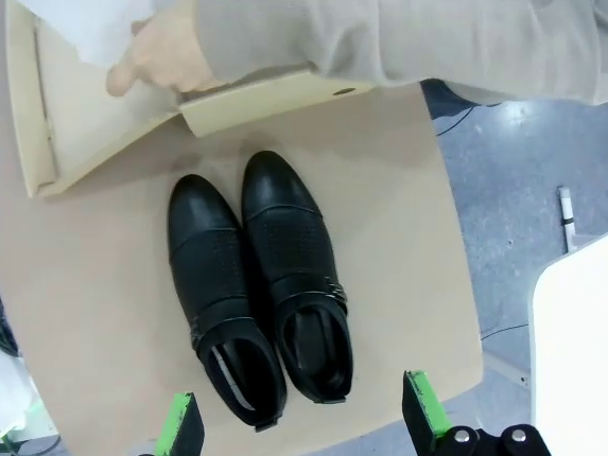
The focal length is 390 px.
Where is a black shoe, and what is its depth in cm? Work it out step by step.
Pixel: (285, 230)
Opposite edges: (264, 152), (334, 401)
Size in pixels = √((334 - 264)² + (401 - 152)²) = 259 px
Physical size ≈ 26.4 cm
Distance = focal length · physical size / size in pixels = 390 · 26.4 / 259 = 39.8 cm
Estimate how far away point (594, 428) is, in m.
0.460
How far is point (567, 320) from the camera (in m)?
0.433
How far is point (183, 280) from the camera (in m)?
0.378
